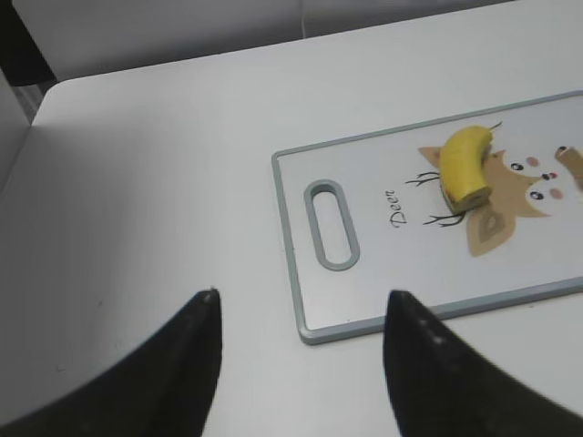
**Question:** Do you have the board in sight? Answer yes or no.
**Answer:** yes

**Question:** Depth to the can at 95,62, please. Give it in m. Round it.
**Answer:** no can in this image

